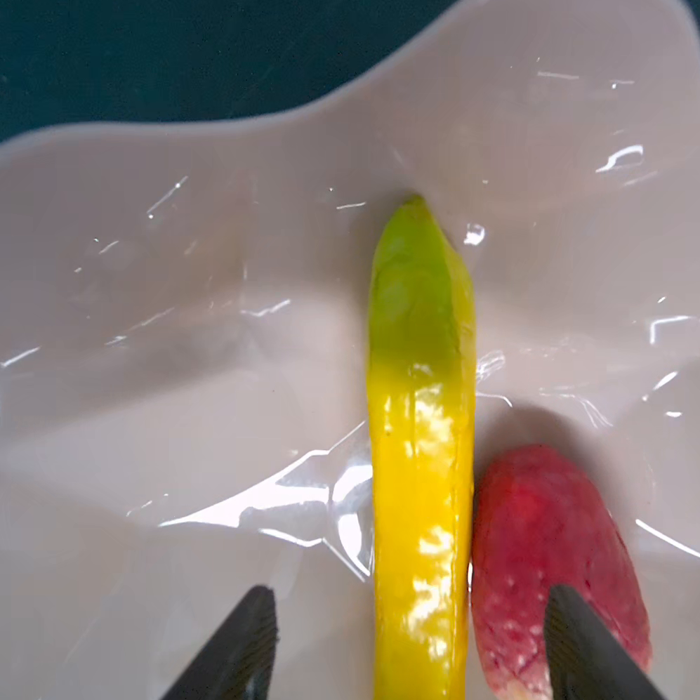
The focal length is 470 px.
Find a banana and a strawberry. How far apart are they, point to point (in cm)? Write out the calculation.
Banana: at (419, 454), depth ≈ 11.6 cm
Strawberry: at (545, 528), depth ≈ 13.3 cm
Difference in the image plane ≈ 4.2 cm
Depth difference = 13.3 − 11.6 = 1.7 cm
Distance = √(difference in the image plane² + depth difference²) = √(4.2² + 1.7²) = 4.5 cm
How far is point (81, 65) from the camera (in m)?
0.127
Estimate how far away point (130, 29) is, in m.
0.125
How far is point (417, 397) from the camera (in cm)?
11.1
